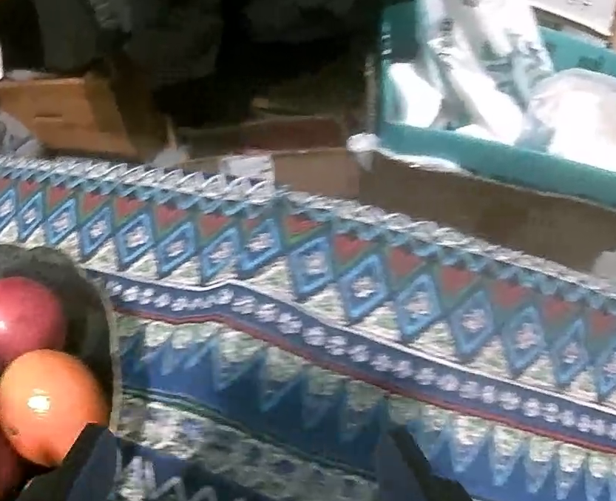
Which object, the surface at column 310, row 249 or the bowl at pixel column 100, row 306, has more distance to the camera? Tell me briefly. The surface at column 310, row 249.
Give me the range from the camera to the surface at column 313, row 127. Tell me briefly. Looks like 72.9 cm.
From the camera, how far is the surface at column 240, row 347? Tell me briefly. Depth: 24.5 cm.
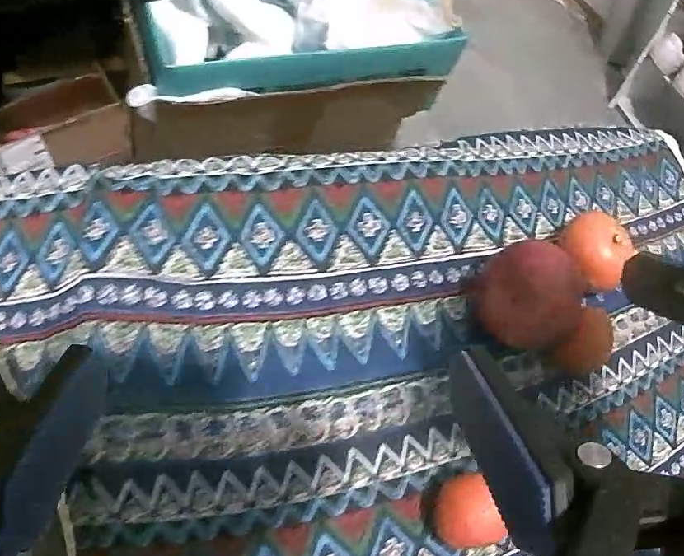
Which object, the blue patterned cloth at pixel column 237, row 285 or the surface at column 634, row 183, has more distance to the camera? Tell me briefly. The surface at column 634, row 183.
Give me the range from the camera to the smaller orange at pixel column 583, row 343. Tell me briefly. Looks like 32.1 cm.
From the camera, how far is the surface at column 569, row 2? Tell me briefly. Depth: 146.7 cm.
